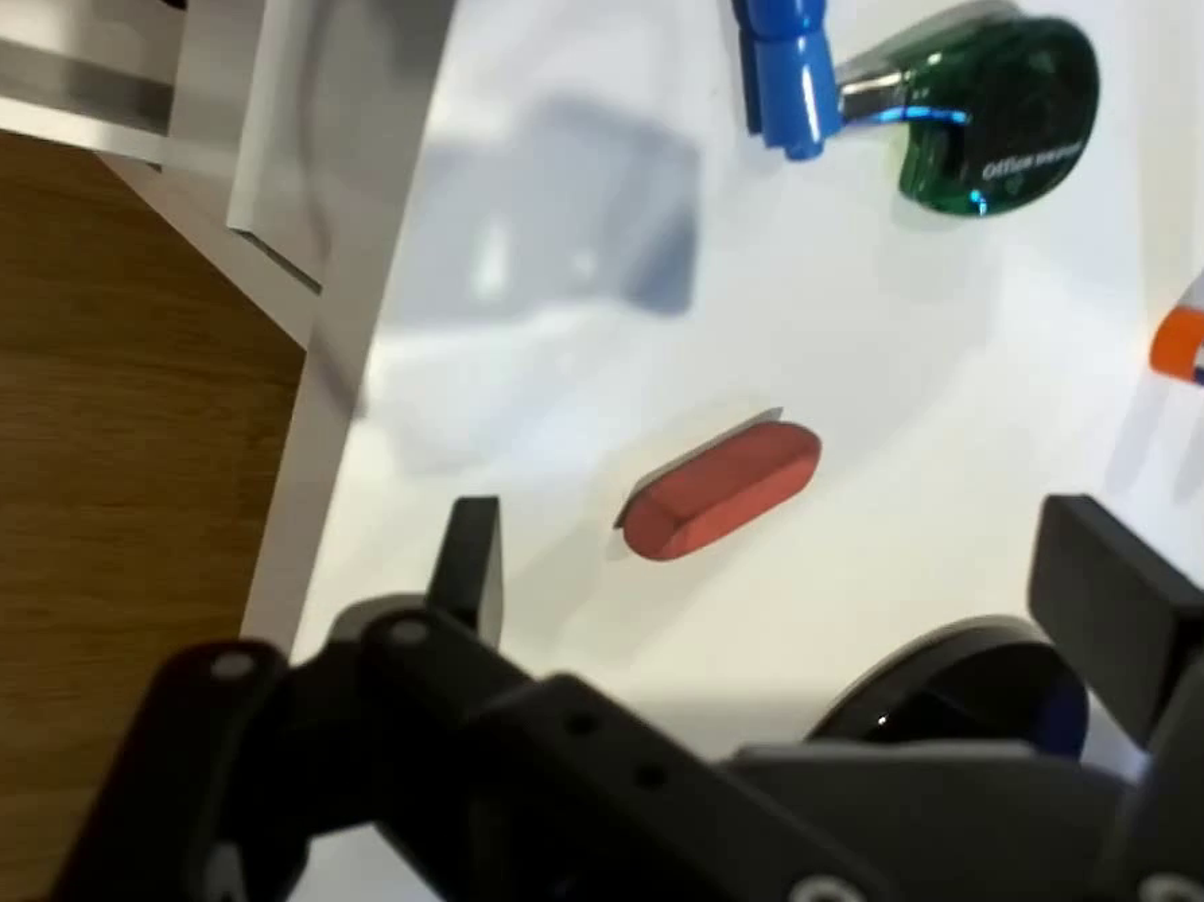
Tell me the distance between the camera and the orange eraser seen at column 721, row 492. 10.1 inches
Give me the longest visible dimension of the orange eraser seen at column 721, row 492. 2.4 inches
What would you say the width of the orange eraser seen at column 721, row 492 is? 0.9 inches
